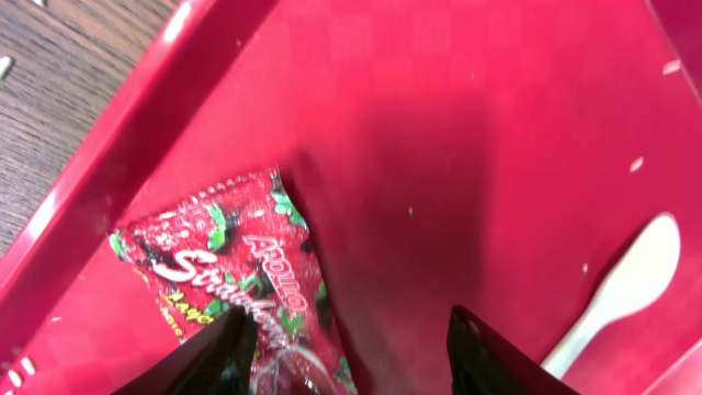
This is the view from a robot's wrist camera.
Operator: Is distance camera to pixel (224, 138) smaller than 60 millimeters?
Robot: Nope.
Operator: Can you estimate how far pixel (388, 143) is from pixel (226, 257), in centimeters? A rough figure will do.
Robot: From pixel (226, 257) to pixel (388, 143) it is 7 centimeters.
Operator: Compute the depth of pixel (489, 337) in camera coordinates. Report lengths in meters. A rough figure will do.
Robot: Looking through the camera, pixel (489, 337) is about 0.07 meters away.
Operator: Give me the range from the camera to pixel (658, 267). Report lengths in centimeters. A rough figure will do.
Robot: Pixel (658, 267) is at a depth of 17 centimeters.
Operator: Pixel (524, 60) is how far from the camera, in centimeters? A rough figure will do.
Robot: From the viewpoint of this photo, pixel (524, 60) is 12 centimeters away.
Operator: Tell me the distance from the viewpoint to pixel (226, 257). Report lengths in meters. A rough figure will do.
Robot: From the lens, pixel (226, 257) is about 0.11 meters away.
